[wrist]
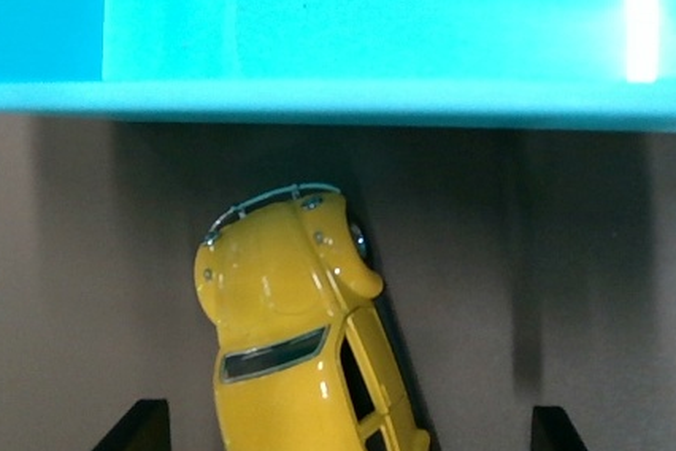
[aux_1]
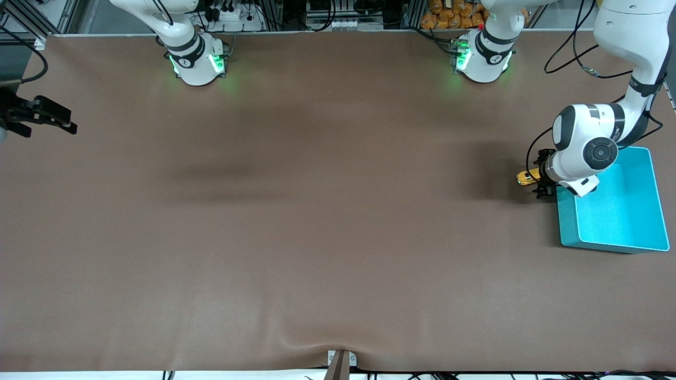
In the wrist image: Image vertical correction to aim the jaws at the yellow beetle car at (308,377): Up.
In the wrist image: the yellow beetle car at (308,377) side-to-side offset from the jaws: 10 mm left.
